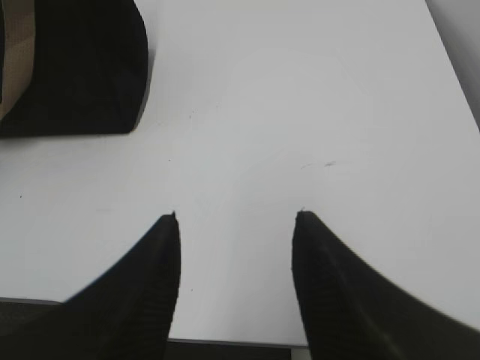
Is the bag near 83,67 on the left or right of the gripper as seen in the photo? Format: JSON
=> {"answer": "left"}
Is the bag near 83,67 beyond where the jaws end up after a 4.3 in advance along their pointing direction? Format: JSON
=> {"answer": true}
